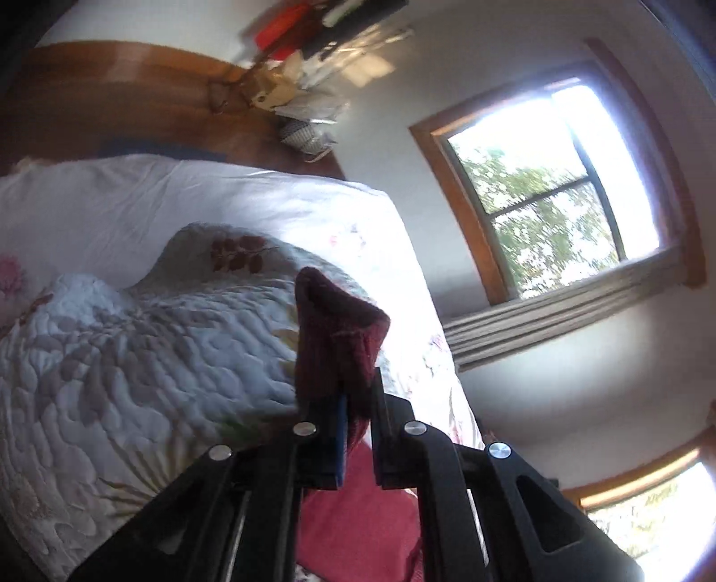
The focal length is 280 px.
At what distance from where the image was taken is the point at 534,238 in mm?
1605

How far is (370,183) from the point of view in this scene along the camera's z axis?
1.86m

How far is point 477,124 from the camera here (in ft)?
5.10

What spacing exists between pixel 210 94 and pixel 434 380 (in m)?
2.04

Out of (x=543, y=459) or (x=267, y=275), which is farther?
(x=543, y=459)

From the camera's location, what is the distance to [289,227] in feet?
2.19

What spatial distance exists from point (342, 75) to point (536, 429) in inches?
128.88

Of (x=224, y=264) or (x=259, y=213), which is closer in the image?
(x=224, y=264)

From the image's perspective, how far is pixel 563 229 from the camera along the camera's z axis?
4.894 feet

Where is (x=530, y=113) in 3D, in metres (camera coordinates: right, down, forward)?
(1.244, -1.391, 1.340)

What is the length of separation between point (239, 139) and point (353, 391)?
1.81 metres

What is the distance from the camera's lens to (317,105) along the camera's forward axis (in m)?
1.62

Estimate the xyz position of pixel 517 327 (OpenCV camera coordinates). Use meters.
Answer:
(1.015, 0.138, 1.556)

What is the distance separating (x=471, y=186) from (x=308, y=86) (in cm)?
151.1

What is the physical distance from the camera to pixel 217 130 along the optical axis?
1.23 meters

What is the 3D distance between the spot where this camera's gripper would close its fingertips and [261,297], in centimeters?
17.8

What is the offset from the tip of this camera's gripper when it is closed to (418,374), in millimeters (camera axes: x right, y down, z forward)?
(212, 203, 807)

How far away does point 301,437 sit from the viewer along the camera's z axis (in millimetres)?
73

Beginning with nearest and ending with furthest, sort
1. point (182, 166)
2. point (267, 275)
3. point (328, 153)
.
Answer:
point (267, 275) → point (182, 166) → point (328, 153)

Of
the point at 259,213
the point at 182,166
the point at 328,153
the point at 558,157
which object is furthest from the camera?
the point at 328,153

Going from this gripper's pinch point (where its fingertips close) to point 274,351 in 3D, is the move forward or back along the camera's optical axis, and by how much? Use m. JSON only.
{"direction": "forward", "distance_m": 0.097}

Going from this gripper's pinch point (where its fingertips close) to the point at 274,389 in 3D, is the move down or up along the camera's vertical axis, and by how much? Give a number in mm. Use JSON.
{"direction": "down", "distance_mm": 30}

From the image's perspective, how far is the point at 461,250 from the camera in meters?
1.75

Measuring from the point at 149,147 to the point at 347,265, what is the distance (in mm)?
1127

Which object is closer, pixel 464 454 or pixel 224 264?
pixel 464 454

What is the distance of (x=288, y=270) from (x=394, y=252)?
843 millimetres

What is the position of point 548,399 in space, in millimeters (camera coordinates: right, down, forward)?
(1434, 700, 1632)
